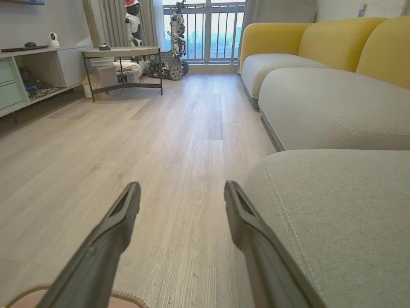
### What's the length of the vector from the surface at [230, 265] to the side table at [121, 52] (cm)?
207.2 centimeters

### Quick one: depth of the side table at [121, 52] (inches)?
78.1 inches

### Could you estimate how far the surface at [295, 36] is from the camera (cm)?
251.2 centimeters

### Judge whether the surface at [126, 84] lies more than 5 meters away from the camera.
no

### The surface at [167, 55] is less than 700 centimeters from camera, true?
yes

